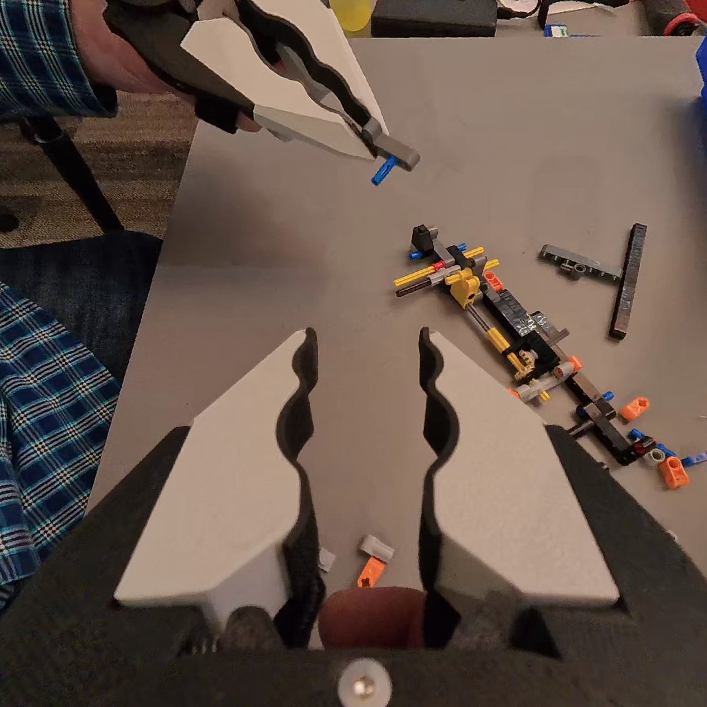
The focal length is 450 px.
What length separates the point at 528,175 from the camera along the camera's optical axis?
0.360 m

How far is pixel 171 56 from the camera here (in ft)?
0.724

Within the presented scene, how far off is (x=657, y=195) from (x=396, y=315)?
0.232 metres

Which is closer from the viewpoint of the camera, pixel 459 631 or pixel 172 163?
pixel 459 631

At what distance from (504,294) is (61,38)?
0.939 ft

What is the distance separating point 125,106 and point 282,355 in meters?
1.869

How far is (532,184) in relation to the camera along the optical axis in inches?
13.97

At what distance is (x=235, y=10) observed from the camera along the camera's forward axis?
0.243 meters

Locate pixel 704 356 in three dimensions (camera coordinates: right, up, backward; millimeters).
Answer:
(219, -3, -270)

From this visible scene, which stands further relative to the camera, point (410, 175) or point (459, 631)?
point (410, 175)

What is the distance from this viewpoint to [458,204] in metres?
0.346

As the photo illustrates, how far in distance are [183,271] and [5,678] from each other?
0.293 metres

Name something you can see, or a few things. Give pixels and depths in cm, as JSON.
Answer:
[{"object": "table", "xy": [501, 165], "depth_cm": 36.8}]

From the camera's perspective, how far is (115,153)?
4.916 feet

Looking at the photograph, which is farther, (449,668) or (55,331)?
(55,331)

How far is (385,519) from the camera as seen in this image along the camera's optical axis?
0.228m

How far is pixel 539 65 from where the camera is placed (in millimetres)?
439

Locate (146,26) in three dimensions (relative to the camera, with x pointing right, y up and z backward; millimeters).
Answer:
(-93, 148, -218)
